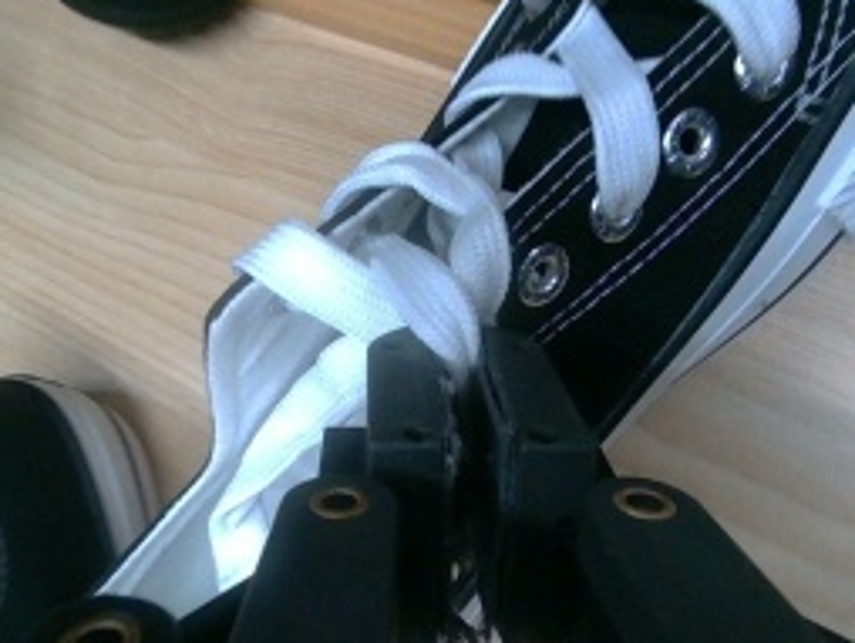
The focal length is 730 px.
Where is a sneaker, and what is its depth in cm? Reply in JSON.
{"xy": [688, 129], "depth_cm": 10.3}
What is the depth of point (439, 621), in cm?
8.2
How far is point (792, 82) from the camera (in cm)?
9.5
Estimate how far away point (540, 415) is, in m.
0.081
